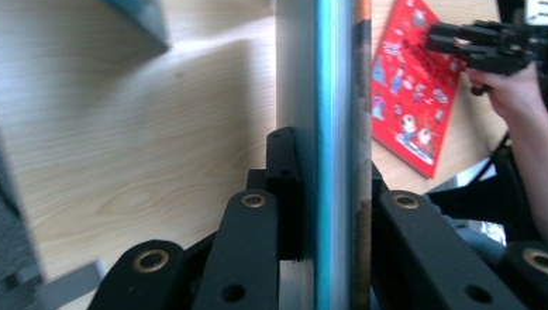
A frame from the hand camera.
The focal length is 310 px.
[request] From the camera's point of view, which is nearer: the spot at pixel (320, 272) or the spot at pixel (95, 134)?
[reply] spot at pixel (320, 272)
